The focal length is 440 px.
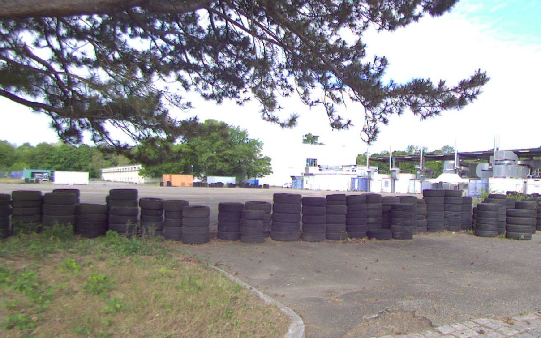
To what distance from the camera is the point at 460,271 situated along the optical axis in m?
7.26

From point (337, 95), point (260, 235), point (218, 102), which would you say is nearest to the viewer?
point (337, 95)

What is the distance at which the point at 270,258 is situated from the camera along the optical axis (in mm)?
8298

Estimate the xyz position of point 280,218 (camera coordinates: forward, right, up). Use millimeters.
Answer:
(11155, 254, -1204)

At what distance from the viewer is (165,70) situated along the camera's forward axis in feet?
25.8

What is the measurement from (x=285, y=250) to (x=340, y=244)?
6.27ft

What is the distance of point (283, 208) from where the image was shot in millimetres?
11118

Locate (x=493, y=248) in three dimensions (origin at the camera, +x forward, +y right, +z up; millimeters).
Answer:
(9899, 5237, -1789)

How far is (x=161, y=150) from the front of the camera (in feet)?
38.2

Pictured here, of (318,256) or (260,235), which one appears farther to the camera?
(260,235)

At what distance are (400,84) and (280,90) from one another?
13.2 feet

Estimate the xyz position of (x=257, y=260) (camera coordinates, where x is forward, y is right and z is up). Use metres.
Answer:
(7.93, -0.23, -1.59)

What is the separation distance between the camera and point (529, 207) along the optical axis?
13871mm

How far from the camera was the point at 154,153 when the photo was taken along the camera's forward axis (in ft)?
37.2

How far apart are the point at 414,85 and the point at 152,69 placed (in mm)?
4511

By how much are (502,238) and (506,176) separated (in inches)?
2177

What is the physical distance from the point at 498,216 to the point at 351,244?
19.9 ft

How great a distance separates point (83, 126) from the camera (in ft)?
41.7

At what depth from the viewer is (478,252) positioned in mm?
9208

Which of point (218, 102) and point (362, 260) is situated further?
point (218, 102)

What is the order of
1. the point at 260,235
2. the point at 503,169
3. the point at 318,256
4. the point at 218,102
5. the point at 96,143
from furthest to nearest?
the point at 503,169, the point at 218,102, the point at 96,143, the point at 260,235, the point at 318,256

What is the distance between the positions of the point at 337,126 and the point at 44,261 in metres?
4.75

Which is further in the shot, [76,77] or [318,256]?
[318,256]
